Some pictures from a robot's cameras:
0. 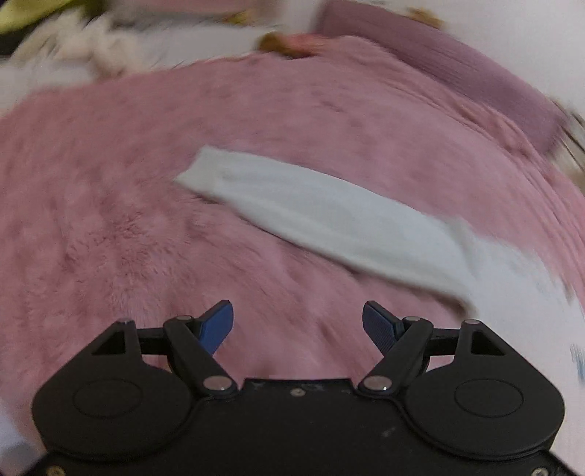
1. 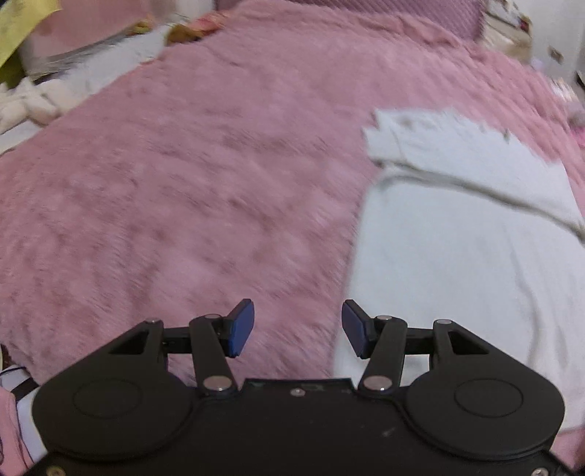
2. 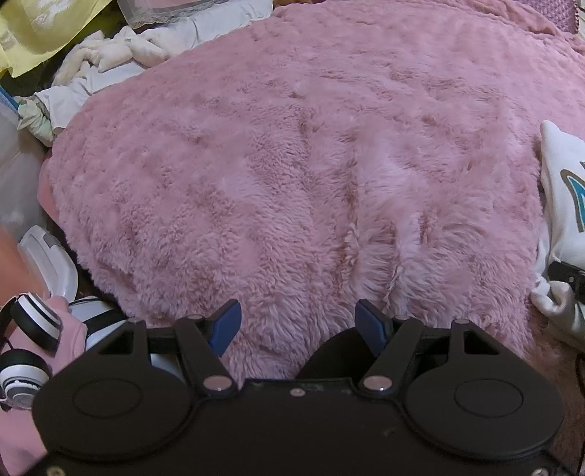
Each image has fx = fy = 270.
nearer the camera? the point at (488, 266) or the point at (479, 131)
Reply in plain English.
Depth-wise, of the point at (488, 266) and the point at (479, 131), the nearer is the point at (488, 266).
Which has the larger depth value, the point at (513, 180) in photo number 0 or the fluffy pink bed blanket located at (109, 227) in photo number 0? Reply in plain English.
Of the point at (513, 180) in photo number 0 and the fluffy pink bed blanket located at (109, 227) in photo number 0, the one farther from the camera is the point at (513, 180) in photo number 0.
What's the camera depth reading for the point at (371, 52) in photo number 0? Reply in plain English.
The distance from the camera to the point at (371, 52) in photo number 0 is 123.2cm.
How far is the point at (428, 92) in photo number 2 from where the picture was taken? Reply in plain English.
The distance between the lens and the point at (428, 92) in photo number 2 is 34.8cm.
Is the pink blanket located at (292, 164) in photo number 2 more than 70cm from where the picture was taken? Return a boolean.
false
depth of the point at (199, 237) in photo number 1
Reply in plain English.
The point at (199, 237) in photo number 1 lies at roughly 31.9cm from the camera.
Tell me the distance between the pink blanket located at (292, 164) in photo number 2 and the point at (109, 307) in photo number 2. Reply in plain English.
The pink blanket located at (292, 164) in photo number 2 and the point at (109, 307) in photo number 2 sit about 38.8cm from each other.
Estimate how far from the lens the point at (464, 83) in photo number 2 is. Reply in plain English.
The z-distance from the camera to the point at (464, 83) in photo number 2 is 35.0cm.
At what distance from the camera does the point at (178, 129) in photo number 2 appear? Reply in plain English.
In camera coordinates, the point at (178, 129) in photo number 2 has a depth of 39.7cm.
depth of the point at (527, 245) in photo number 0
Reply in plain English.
The point at (527, 245) in photo number 0 lies at roughly 48.5cm from the camera.
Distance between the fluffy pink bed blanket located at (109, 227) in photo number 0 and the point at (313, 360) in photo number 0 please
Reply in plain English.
In the real scene, the fluffy pink bed blanket located at (109, 227) in photo number 0 and the point at (313, 360) in photo number 0 are separated by 28.6cm, point to point.
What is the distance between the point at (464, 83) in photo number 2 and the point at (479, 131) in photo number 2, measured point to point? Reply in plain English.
The point at (479, 131) in photo number 2 lies at a distance from the point at (464, 83) in photo number 2 of about 16.3cm.
